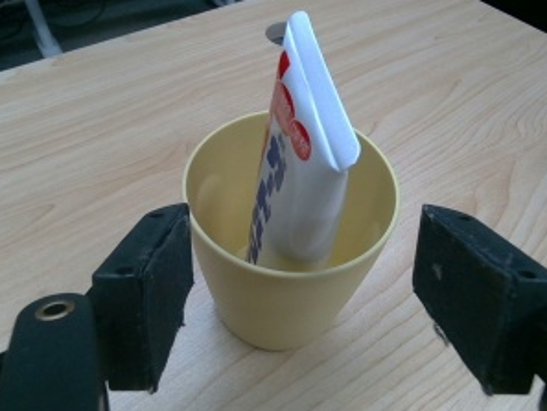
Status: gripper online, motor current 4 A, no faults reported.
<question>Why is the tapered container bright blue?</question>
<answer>It's actually pale yellow.</answer>
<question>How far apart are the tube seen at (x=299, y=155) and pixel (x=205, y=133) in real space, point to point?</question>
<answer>227 mm</answer>
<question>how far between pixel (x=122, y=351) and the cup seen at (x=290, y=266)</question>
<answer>77 mm</answer>
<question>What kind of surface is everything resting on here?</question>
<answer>A light wood-grain tabletop</answer>
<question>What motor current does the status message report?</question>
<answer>4 A</answer>
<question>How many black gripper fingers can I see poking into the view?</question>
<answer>Two</answer>
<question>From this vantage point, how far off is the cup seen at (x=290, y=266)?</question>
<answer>140 mm</answer>
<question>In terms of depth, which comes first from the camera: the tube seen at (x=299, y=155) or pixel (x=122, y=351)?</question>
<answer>pixel (x=122, y=351)</answer>
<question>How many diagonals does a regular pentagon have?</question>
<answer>A regular pentagon has five diagonals.</answer>
